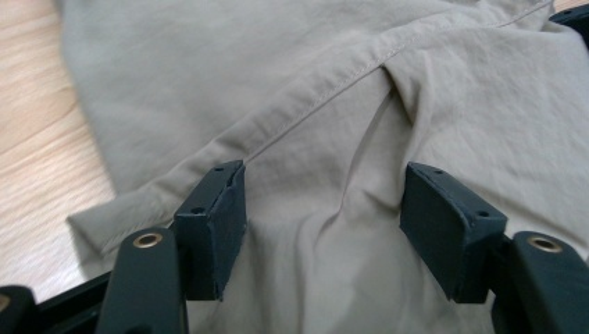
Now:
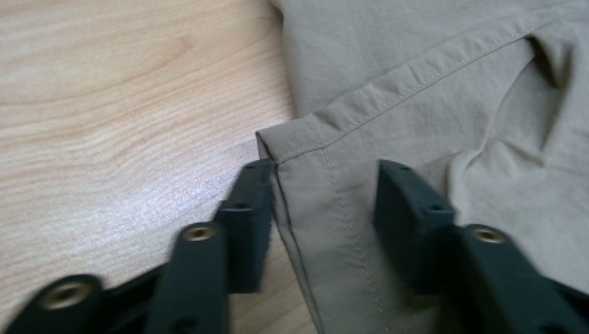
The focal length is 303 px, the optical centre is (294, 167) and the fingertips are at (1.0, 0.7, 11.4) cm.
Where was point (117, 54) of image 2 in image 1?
out of view
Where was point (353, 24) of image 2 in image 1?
[169, 85]
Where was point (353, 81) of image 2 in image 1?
[186, 149]
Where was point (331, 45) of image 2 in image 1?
[148, 113]
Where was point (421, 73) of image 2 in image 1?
[268, 124]
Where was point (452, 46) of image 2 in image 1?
[300, 86]
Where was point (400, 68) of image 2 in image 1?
[241, 123]
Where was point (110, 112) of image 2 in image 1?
out of view
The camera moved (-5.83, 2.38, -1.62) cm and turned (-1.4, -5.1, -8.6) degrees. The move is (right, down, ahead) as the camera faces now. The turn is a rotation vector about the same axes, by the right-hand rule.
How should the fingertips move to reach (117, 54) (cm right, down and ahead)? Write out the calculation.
Match in image 1: out of view, so can't triangulate
Depth by eye ≈ 13.2 cm
Right of the camera = (x - centre x) * depth / focal length = (117 - 294) * 13.2 / 303 = -7.7 cm
Down from the camera = (y - centre y) * depth / focal length = (54 - 167) * 13.2 / 303 = -4.9 cm
Offset = (right, down, depth) - fingertips = (-7.7, -4.9, 13.2) - (1.0, 0.7, 11.4) = (-8.7, -5.6, 1.8) cm
Between the fingers? no
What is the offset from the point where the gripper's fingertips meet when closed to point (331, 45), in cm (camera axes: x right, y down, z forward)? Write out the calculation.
Match in image 1: (148, 113)
Lens distortion: small
With the camera's turn undone = (148, 113) rotated by (1.4, 5.1, 8.6) degrees = (189, 89)
Shift in x = 189 - 331 = -142 px
Pixels from centre = 189 - 294 = -105 px
Depth = (focal length * move right - pixels from centre * move ahead) / shift = (303 * (-5.83) - (-105) * (-1.62)) / (-142) = (-1766.49 - 170.1) / (-142) = -1936.59 / (-142) = 13.6 cm
Right of the camera = (x - centre x) * depth / focal length = (331 - 294) * 13.6 / 303 = 1.7 cm
Down from the camera = (y - centre y) * depth / focal length = (45 - 167) * 13.6 / 303 = -5.5 cm
Offset = (right, down, depth) - fingertips = (1.7, -5.5, 13.6) - (1.0, 0.7, 11.4) = (0.7, -6.2, 2.2) cm
Between the fingers? no
